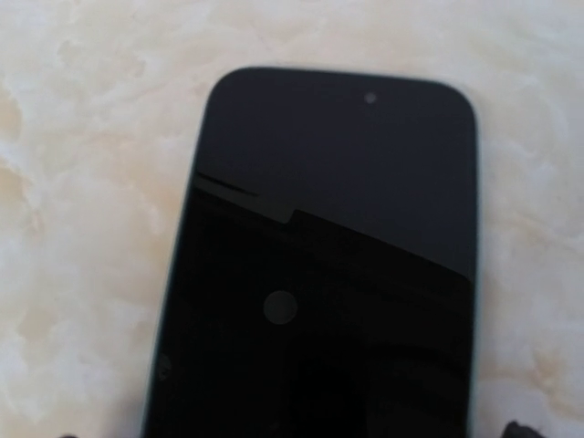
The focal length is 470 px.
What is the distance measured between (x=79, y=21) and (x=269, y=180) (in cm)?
9.8

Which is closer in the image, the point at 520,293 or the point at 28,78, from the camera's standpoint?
the point at 520,293

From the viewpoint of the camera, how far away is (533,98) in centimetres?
12.6

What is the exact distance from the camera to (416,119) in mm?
114

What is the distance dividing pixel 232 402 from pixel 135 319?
33 millimetres

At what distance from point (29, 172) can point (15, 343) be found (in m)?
0.050

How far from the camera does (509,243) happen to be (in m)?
0.112

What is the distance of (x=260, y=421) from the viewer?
9.4 cm

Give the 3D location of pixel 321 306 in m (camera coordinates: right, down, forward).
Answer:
(0.007, 0.019, 0.101)

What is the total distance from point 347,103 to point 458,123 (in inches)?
1.13

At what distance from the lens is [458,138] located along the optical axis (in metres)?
0.111

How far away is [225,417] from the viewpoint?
95 millimetres

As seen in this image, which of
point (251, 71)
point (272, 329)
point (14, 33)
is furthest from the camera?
point (14, 33)

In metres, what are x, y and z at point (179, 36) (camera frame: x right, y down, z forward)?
(-0.035, -0.058, 0.141)

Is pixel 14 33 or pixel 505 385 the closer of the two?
pixel 505 385

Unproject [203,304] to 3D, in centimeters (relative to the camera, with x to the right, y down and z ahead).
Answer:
(-1.9, 1.9, 10.3)

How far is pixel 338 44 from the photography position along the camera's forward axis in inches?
5.36

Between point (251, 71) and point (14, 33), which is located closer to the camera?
point (251, 71)

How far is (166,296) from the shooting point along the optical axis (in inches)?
4.12

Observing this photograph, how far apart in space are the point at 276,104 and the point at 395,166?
1.36 inches

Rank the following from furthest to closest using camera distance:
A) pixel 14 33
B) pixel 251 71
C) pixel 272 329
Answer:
pixel 14 33 > pixel 251 71 > pixel 272 329

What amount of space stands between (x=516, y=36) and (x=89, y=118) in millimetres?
136

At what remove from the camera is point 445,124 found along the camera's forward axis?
113mm
